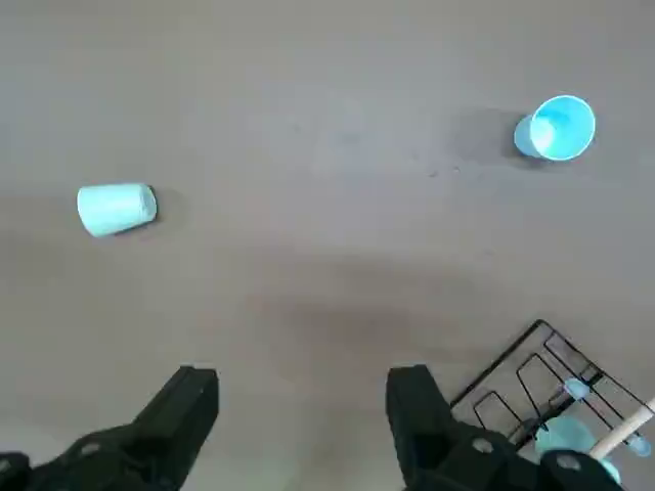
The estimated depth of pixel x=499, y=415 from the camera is sixty-two centimetres.
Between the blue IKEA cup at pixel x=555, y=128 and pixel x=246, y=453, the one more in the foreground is the blue IKEA cup at pixel x=555, y=128.
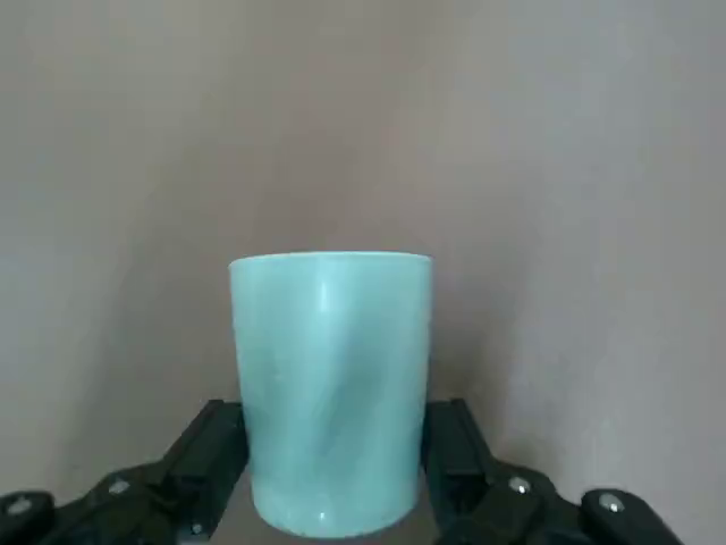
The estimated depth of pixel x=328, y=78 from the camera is twenty-three centimetres.
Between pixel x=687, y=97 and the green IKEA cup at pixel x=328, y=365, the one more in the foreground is the green IKEA cup at pixel x=328, y=365.
